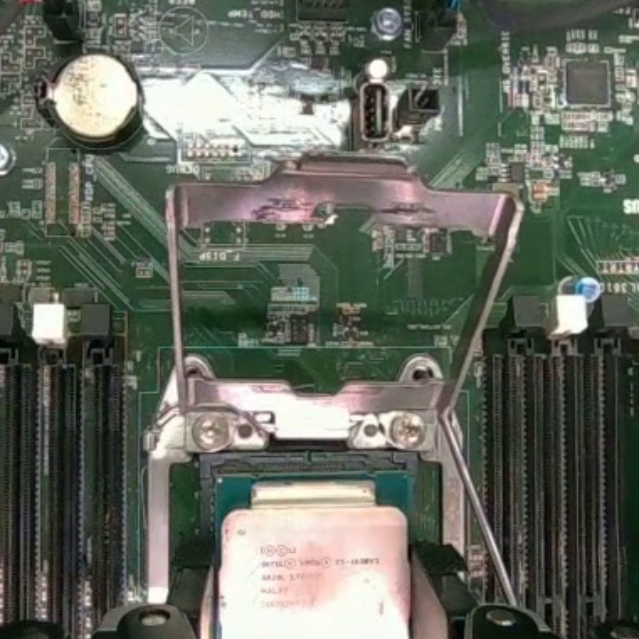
Which direction, right or left, must x grow across the image so that the coin battery at (x=93, y=96) gets a smaller x than the cpu?
Answer:
right
If the picture were rotated 90 degrees to the right, would the coin battery at (x=93, y=96) sit below or above the open socket?
Answer:
above
